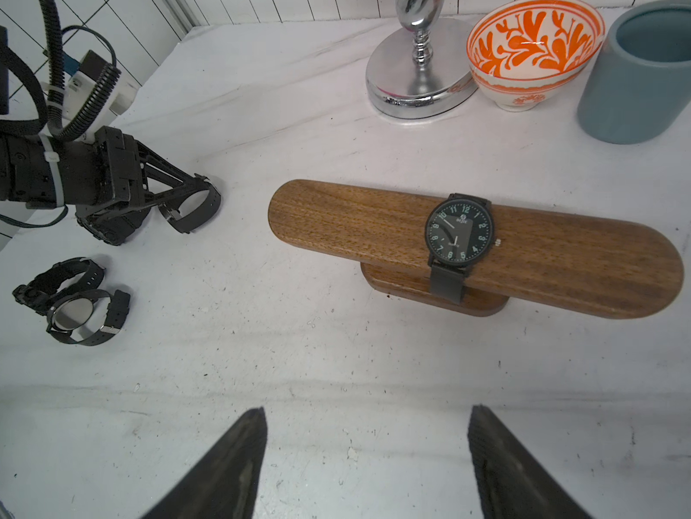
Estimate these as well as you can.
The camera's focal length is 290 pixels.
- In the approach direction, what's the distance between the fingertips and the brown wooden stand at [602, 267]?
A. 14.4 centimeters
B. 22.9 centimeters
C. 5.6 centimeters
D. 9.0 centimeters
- D
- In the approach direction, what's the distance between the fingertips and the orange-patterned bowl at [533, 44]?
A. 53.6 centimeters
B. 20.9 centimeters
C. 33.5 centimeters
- C
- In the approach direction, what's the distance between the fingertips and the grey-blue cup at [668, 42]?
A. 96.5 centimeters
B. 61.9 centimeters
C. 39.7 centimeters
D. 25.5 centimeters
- D
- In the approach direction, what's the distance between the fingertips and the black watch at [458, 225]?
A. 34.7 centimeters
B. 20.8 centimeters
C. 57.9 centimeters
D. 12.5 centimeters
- D
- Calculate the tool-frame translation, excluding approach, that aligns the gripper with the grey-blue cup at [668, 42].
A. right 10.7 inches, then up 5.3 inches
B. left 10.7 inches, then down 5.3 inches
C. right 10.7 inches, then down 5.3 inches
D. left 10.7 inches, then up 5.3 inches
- A
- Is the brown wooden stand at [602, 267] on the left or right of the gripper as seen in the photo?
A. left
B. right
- B
